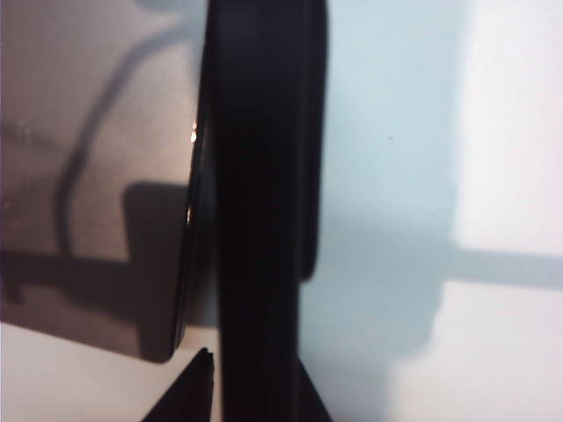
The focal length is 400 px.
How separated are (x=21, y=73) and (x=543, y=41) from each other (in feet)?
0.459

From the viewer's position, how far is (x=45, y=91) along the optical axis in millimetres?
109

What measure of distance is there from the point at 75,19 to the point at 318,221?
87 millimetres

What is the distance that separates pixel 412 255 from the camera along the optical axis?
0.425 ft

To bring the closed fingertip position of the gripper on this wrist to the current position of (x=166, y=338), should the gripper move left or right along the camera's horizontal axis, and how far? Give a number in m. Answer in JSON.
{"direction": "left", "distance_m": 0.029}

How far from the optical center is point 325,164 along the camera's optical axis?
124 millimetres

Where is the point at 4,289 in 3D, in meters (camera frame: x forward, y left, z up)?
(0.131, 0.092, -0.026)

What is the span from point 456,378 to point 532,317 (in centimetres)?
3.4

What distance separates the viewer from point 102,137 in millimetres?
111

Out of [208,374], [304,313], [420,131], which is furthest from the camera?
[304,313]

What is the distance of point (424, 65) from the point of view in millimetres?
112

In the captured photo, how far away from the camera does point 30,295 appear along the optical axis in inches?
5.12

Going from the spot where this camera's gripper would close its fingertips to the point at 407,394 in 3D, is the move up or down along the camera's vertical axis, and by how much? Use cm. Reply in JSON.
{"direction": "down", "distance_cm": 3.0}

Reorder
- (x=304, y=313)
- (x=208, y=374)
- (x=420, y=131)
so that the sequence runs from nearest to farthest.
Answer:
(x=208, y=374) < (x=420, y=131) < (x=304, y=313)

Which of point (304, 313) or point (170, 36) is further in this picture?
point (304, 313)

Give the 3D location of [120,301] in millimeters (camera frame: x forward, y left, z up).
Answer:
(127, 53, -29)

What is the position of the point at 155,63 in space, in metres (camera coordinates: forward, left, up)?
(0.103, 0.034, 0.037)

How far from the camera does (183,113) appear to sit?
105 mm

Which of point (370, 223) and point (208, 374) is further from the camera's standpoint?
point (370, 223)

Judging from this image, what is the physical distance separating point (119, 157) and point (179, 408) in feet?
0.223

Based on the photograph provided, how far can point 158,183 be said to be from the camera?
11.2 centimetres

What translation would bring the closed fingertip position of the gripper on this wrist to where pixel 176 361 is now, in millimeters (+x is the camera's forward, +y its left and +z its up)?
(60, 34, -22)

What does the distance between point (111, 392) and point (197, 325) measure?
0.054m

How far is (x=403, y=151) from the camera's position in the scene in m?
0.120

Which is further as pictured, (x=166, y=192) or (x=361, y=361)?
(x=361, y=361)

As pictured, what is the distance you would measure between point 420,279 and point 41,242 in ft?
0.395

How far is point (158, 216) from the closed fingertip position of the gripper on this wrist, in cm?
4.9
